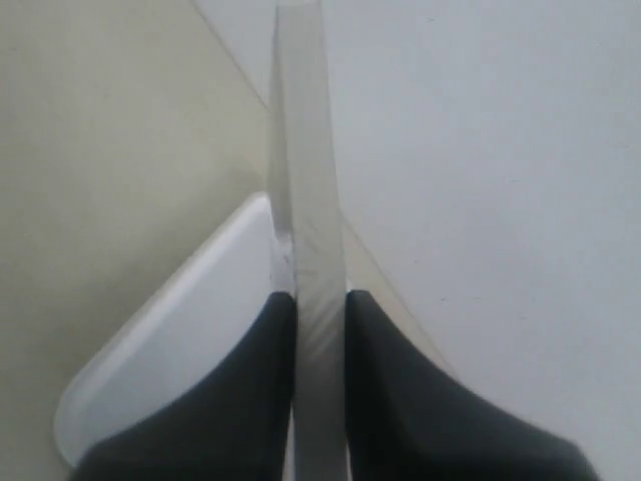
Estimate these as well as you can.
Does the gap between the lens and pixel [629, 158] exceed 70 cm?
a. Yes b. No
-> b
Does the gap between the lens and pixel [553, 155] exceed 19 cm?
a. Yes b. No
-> a
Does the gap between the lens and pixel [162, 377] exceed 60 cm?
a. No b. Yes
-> a
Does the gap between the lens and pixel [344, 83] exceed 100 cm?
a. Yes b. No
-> b
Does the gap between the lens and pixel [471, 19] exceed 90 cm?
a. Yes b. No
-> b
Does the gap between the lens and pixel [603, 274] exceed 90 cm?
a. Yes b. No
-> b
